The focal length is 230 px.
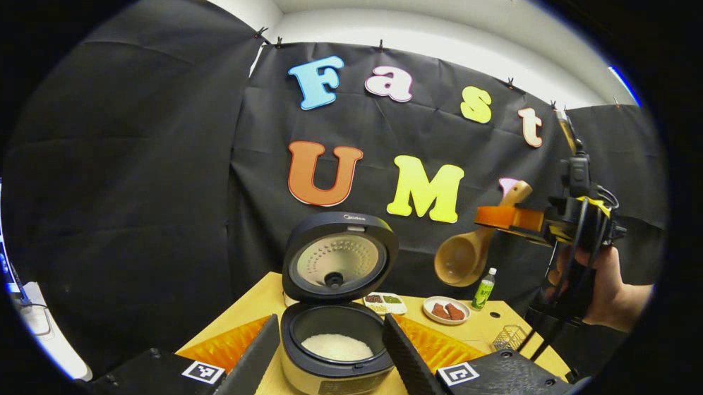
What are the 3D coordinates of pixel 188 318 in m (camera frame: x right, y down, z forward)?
(-0.701, 0.560, 0.632)

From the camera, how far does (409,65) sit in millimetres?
881

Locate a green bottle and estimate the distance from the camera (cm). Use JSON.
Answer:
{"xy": [483, 289], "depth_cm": 66.8}

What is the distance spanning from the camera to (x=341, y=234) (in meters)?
0.350

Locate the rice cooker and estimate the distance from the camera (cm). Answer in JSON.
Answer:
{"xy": [336, 378], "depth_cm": 22.2}

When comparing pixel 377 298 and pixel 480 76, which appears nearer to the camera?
pixel 377 298

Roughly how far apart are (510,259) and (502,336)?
54.1 centimetres

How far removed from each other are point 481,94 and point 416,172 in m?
0.622

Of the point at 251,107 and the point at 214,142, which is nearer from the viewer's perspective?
the point at 214,142

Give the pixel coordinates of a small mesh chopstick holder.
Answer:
[511,336]

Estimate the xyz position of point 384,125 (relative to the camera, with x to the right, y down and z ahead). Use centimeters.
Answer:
(13.8, -34.3, 89.6)

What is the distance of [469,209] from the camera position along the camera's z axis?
91.6cm

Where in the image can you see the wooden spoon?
[465,254]

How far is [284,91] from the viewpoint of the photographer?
881 millimetres

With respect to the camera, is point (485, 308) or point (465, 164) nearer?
point (485, 308)

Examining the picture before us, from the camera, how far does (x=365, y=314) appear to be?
414mm

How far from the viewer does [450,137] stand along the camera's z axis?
900mm

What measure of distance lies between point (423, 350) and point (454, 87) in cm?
116.0

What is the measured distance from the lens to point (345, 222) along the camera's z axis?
33.6 cm

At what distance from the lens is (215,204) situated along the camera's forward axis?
0.796 m

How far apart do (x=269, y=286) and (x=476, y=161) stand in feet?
3.399
